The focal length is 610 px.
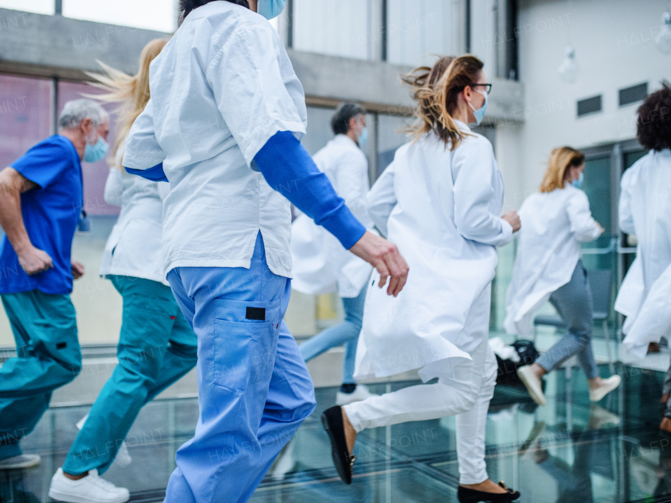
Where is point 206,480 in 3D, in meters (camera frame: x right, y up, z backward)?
(-0.25, -0.44, -1.16)

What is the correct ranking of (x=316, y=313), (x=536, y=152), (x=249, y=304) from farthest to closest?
1. (x=536, y=152)
2. (x=316, y=313)
3. (x=249, y=304)

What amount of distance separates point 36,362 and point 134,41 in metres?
3.61

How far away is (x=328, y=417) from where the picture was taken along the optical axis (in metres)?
2.13

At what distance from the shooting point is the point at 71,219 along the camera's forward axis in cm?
244

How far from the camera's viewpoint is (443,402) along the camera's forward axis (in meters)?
2.00

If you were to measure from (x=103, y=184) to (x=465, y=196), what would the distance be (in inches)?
158

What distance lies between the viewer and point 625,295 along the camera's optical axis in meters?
3.25

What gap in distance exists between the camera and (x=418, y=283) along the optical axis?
78.4 inches

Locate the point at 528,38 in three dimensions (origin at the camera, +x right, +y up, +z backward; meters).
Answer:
(2.40, 2.66, -7.57)

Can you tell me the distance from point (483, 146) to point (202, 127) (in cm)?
113

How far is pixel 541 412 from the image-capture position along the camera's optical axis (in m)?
3.56

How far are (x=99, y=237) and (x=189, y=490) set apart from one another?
169 inches

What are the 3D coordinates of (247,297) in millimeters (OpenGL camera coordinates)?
(-168, -87, -1165)

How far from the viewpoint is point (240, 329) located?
1.16m

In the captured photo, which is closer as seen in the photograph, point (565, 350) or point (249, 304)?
point (249, 304)

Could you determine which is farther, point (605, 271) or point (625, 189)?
point (605, 271)

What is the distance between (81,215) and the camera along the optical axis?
2952 millimetres

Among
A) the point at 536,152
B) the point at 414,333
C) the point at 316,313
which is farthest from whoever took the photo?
the point at 536,152

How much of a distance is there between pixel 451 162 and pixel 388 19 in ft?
17.7

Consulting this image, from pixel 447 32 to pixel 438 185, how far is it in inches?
239

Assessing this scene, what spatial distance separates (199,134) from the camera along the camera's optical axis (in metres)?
1.23

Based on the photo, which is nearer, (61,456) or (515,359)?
(61,456)
